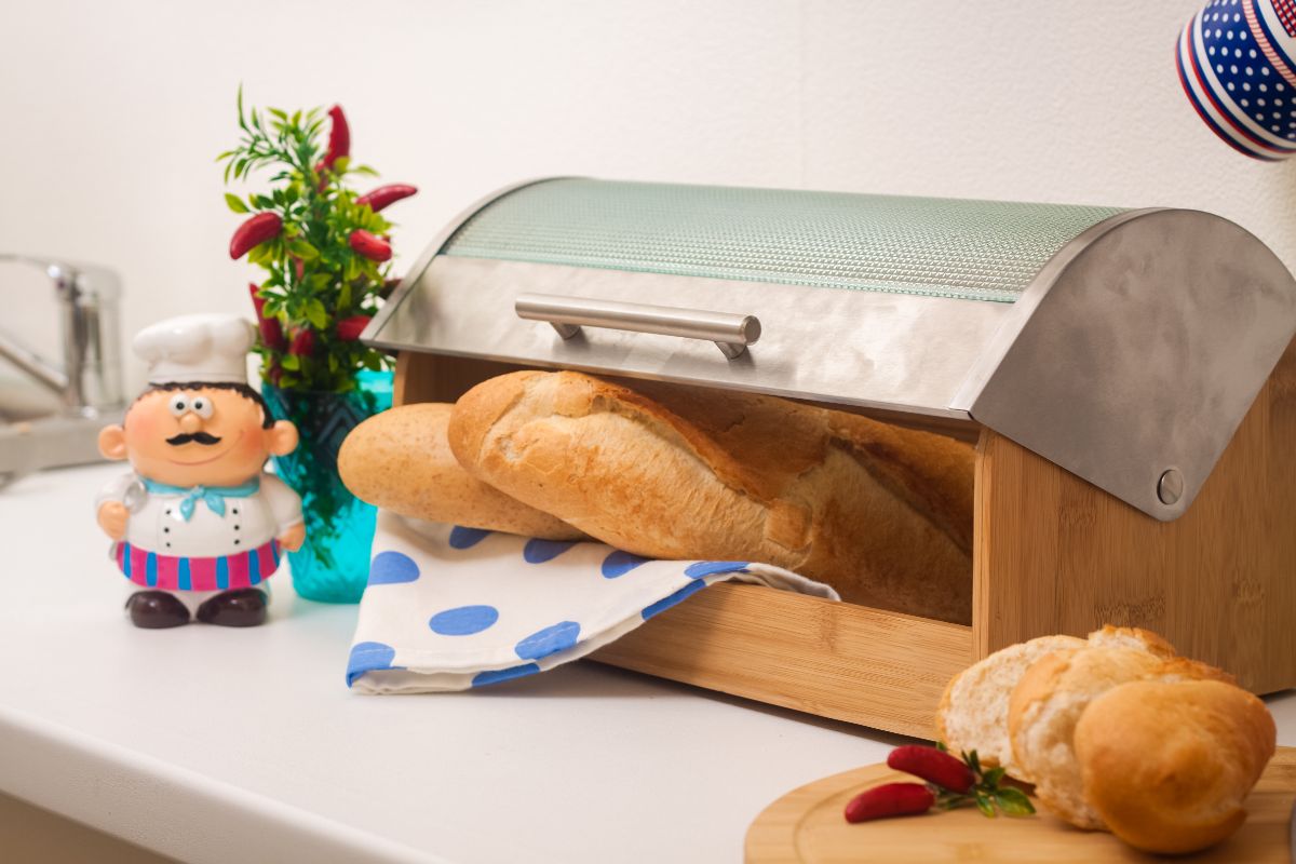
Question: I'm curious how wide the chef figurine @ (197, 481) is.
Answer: 3.5 inches

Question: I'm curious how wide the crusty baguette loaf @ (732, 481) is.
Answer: 2.8 inches

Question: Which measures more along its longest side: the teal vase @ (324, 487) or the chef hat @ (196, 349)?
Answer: That would be the teal vase.

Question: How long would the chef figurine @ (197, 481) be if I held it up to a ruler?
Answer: Roughly 5.6 inches.

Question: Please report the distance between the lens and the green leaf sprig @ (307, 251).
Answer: That's 38.8 inches.

